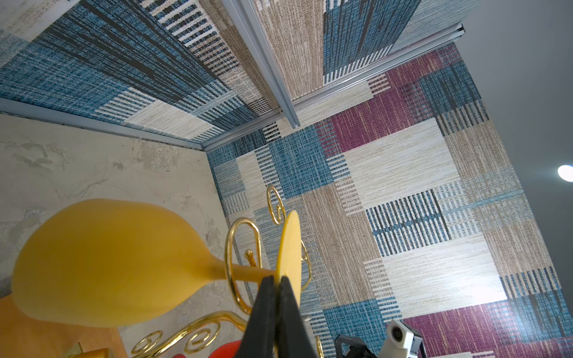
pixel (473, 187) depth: 62.1 cm
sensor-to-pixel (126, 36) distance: 30.5 cm
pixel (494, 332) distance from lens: 61.8 cm
